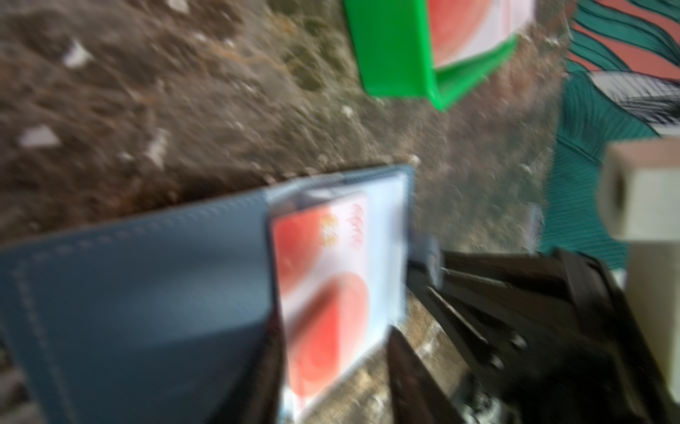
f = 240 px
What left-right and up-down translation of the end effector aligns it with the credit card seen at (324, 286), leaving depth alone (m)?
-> 0.004 meters left, then 0.018 meters up
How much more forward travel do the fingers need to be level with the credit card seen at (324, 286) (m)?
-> 0.009 meters
